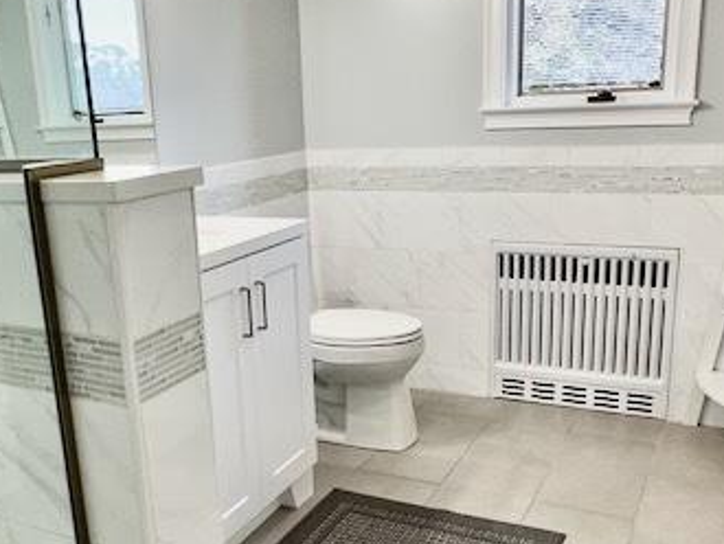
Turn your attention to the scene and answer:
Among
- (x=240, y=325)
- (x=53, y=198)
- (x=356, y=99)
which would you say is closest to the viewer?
(x=53, y=198)

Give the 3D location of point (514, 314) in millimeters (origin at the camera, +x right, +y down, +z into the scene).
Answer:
(595, 174, 3212)

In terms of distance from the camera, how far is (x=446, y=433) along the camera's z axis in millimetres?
2976

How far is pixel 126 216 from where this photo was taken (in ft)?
3.55

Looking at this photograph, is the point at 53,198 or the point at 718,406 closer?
the point at 53,198

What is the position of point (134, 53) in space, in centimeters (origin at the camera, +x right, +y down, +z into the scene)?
(-69, -66, 241)

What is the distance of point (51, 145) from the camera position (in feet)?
4.18

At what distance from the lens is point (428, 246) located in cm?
329

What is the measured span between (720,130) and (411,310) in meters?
1.30

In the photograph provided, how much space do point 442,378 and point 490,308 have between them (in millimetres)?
378

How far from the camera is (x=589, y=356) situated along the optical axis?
3.13 meters

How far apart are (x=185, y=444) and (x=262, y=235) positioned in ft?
3.04

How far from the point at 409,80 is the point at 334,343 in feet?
3.80

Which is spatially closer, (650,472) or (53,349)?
(53,349)

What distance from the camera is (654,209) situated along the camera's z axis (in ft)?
9.63

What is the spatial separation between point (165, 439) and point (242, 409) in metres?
0.89

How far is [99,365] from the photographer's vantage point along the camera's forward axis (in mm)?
1128

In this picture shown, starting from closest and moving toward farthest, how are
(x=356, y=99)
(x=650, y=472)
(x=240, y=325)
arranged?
(x=240, y=325), (x=650, y=472), (x=356, y=99)

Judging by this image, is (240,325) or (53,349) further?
(240,325)

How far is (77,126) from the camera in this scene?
1.28 metres

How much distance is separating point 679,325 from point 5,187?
2489 mm

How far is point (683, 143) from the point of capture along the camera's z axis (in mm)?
2864

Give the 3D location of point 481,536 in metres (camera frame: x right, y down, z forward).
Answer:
(0.34, 0.76, 2.27)
